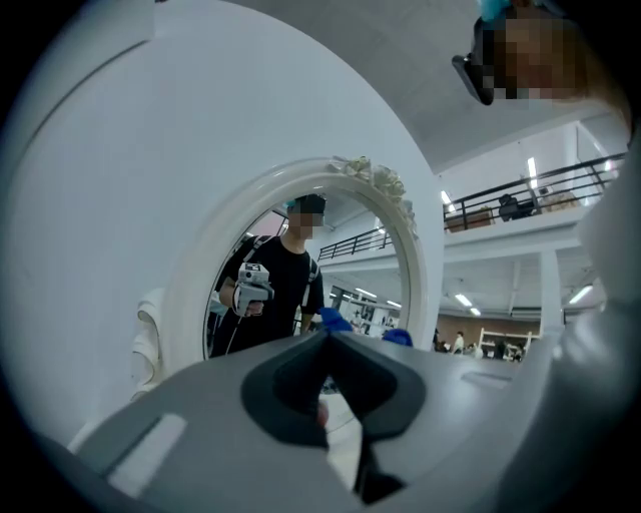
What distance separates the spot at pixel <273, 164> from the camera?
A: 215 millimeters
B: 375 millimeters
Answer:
A: 215 millimeters
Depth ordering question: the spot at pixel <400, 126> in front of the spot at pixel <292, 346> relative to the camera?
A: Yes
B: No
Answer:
B: No
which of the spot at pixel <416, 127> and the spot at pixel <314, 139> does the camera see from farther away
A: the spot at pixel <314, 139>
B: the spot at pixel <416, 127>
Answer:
B: the spot at pixel <416, 127>
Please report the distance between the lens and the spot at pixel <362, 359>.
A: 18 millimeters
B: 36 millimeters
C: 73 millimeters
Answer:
C: 73 millimeters
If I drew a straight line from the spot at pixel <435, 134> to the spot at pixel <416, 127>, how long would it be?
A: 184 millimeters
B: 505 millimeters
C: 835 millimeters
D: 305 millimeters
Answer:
B: 505 millimeters
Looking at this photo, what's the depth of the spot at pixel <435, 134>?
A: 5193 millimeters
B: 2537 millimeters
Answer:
B: 2537 millimeters
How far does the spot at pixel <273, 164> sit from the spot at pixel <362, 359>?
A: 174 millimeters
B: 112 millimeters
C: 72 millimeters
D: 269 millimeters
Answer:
D: 269 millimeters
